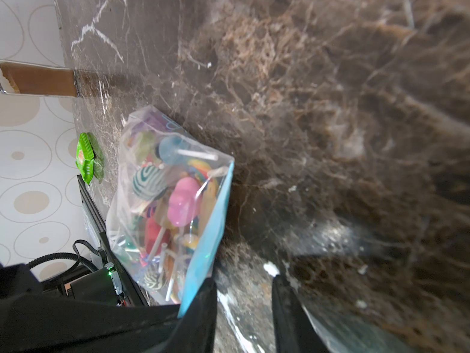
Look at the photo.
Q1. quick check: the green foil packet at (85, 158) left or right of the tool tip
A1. I'm going with left.

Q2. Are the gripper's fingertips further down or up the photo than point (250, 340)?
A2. The gripper's fingertips are further up in the photo.

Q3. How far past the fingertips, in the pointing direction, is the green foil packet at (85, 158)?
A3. 0.246 m ahead.

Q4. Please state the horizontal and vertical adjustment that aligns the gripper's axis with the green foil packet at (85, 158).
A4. The gripper should go 0.267 m left and 0.044 m down.

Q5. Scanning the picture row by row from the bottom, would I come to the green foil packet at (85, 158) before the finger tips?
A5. No.

